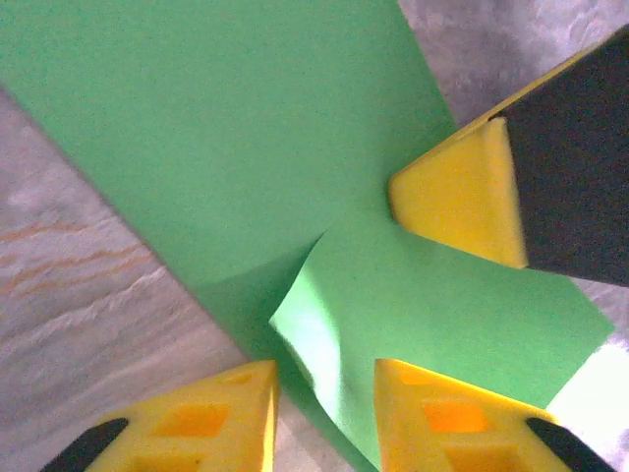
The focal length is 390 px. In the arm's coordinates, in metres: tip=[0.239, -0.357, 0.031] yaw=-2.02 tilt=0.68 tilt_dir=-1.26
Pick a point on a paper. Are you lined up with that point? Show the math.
Paper: pixel (378, 290)
Going straight down, the gripper lands at: (306, 369)
Gap right in the image ≈ 0.027 m
Gap up in the image ≈ 0.018 m
Image right, in the arm's axes = (cos(yaw), sin(yaw)) = (cos(-2.02), sin(-2.02)) = (-0.434, -0.901)
Image up, in the arm's axes = (-sin(yaw), cos(yaw)) = (0.901, -0.434)
Move = gap right · image right + gap up · image up = 0.027 · (-0.434, -0.901) + 0.018 · (0.901, -0.434) = (0.005, -0.032) m
New position = tip + move = (0.239, -0.357) + (0.005, -0.032) = (0.244, -0.389) m
Length of the move = √(0.005² + (-0.032)²) = 0.032 m
Lined up (within 0.02 m)? 0.032 ≥ 0.02, so no
